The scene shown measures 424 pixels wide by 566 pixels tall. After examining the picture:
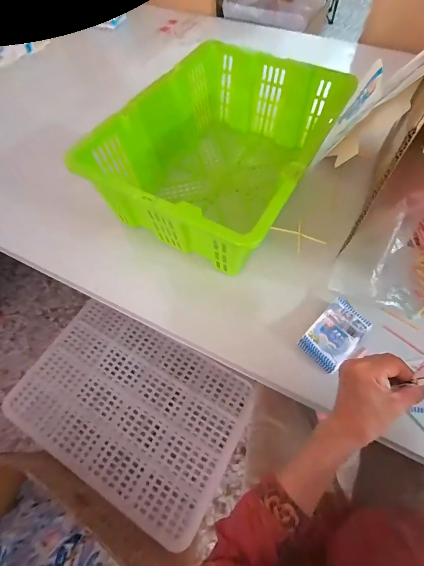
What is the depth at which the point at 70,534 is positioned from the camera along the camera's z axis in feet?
2.37

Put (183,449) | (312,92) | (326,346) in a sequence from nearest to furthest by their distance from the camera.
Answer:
(326,346) → (312,92) → (183,449)

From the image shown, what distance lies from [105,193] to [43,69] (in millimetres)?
1024

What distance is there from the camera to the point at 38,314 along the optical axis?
46.27 inches

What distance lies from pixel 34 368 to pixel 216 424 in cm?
52.2

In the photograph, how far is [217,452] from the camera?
680 millimetres

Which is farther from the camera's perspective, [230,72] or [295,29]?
[295,29]

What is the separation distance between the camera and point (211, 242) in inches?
17.39

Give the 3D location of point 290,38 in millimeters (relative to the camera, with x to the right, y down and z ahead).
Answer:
(285, -889, 1011)

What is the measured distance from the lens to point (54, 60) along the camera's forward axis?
42.89 inches

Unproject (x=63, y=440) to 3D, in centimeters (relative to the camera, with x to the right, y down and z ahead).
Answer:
(-36.8, 39.1, 68.8)

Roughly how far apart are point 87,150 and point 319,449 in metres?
0.54

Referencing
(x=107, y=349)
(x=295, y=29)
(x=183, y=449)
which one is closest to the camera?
(x=183, y=449)

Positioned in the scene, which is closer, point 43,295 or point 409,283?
point 409,283

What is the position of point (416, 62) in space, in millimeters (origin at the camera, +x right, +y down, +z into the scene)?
(379, -409, 515)

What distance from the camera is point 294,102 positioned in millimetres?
622

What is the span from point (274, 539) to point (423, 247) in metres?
0.52

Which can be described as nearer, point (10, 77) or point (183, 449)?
point (183, 449)

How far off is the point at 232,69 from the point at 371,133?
1.141 ft

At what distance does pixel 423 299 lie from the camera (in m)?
0.48

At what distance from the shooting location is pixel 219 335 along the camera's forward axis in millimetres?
538

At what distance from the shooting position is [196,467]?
26.24 inches

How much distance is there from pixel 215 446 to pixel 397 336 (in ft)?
1.61
